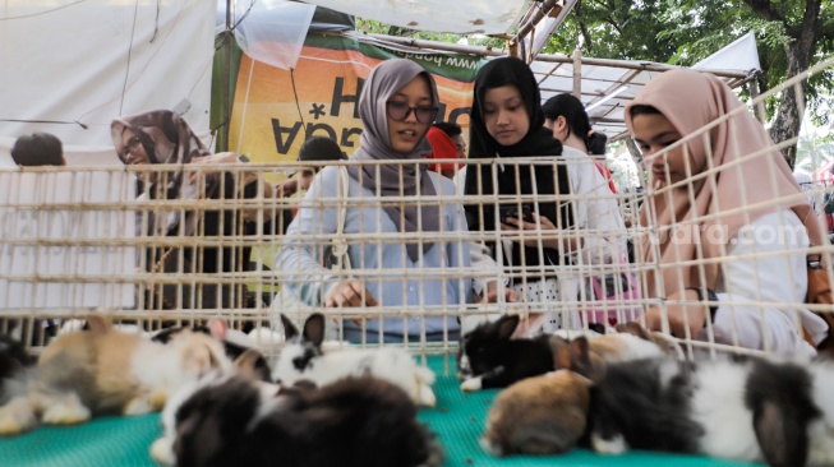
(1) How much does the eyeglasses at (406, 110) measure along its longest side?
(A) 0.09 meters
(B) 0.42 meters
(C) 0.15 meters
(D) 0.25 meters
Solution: C
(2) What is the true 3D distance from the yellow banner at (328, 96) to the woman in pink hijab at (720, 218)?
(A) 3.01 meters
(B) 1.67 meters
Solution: A
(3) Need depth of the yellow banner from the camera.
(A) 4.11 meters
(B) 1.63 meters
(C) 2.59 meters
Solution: A
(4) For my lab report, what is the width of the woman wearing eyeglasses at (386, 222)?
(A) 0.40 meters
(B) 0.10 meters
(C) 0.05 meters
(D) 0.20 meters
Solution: A
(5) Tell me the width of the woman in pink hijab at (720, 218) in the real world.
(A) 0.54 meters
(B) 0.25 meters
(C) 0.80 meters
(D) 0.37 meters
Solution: D
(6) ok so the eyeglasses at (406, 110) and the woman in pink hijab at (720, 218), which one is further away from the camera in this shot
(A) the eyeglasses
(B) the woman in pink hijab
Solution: A
